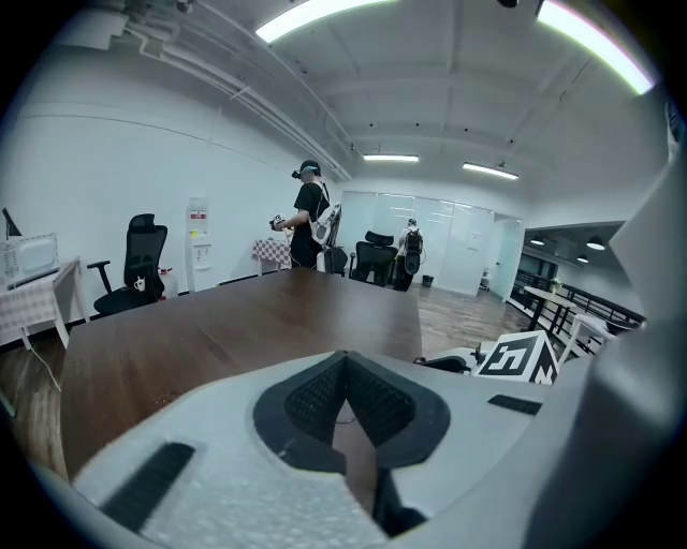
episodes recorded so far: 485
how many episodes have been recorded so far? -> 485 episodes have been recorded so far.
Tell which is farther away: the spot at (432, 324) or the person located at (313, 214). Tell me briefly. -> The spot at (432, 324) is the farther one.
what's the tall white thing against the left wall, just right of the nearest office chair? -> It looks like a water dispenser.
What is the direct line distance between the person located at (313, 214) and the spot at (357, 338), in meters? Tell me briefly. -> My estimate is 1.13 m.
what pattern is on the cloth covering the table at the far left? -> It has a checked pattern.
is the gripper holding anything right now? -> No, there's nothing held in the gripper's jaws.
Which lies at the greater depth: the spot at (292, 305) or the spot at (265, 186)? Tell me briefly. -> It would be the spot at (265, 186).
